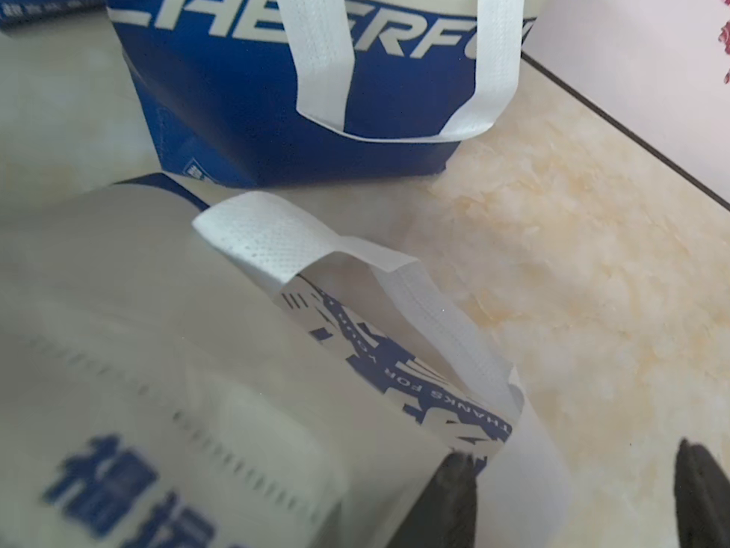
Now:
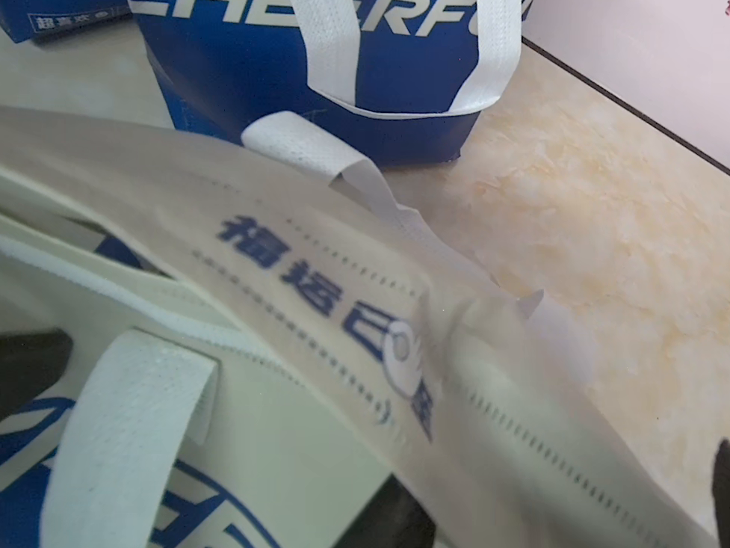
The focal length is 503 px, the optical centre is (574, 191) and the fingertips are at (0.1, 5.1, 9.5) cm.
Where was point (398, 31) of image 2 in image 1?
[392, 51]
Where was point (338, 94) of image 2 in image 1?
[326, 119]
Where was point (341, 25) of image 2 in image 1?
[335, 51]
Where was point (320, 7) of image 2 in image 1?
[315, 33]
